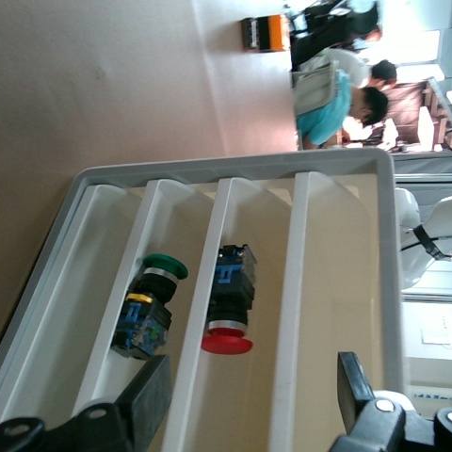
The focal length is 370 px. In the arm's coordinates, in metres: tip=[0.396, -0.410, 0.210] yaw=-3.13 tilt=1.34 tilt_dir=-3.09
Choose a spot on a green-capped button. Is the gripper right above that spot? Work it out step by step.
Green-capped button: at (149, 305)
Where the gripper would land: left of the picture
Gap right in the picture: about 0.084 m
Gap up in the picture: about 0.002 m
Picture right, in the arm's axes = (cos(yaw), sin(yaw)) = (cos(-3.13), sin(-3.13)) = (-1.000, -0.012)
Picture up, in the arm's axes = (-sin(yaw), cos(yaw)) = (0.012, -1.000)
Move = gap right * picture right + gap up * picture up = 0.084 * (-1.000, -0.012) + 0.002 * (0.012, -1.000) = (-0.084, -0.003) m
New position = tip + move = (0.396, -0.410) + (-0.084, -0.003) = (0.312, -0.413) m
Distance to move = sqrt((-0.084)^2 + (-0.003)^2) = 0.084 m
Lined up (within 0.02 m)? 0.084 >= 0.02, so no
